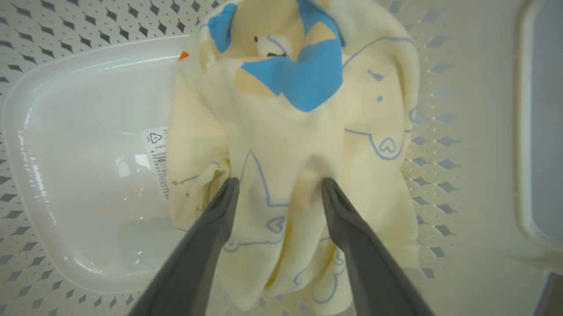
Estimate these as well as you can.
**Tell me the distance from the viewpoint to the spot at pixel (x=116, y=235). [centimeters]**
It's 17.8 cm away.

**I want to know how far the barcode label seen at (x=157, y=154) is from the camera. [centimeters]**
Depth: 17.6 cm.

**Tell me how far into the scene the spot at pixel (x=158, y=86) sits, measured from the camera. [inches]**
Close to 6.6 in.

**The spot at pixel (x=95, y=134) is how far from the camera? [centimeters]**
Around 16.2 cm.

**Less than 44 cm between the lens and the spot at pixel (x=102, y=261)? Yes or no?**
yes

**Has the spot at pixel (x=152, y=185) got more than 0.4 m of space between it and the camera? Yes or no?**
no

